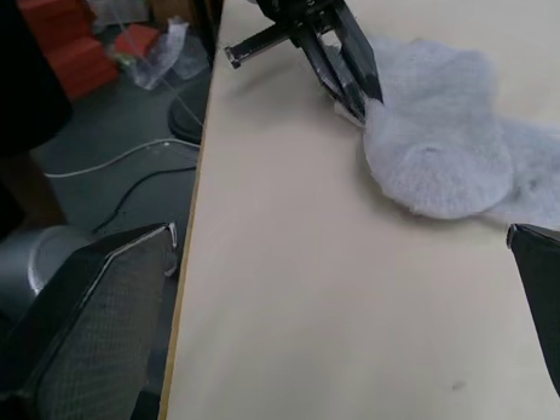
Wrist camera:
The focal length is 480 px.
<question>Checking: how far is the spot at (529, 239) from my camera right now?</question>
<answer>about 9.1 cm</answer>
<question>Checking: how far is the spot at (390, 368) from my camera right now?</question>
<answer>about 17.3 cm</answer>
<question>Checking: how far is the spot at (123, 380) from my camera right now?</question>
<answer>about 7.8 cm</answer>
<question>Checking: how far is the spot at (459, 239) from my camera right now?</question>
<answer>about 20.6 cm</answer>
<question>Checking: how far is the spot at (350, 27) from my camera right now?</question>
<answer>about 26.6 cm</answer>
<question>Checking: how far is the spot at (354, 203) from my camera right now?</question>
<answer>about 23.1 cm</answer>
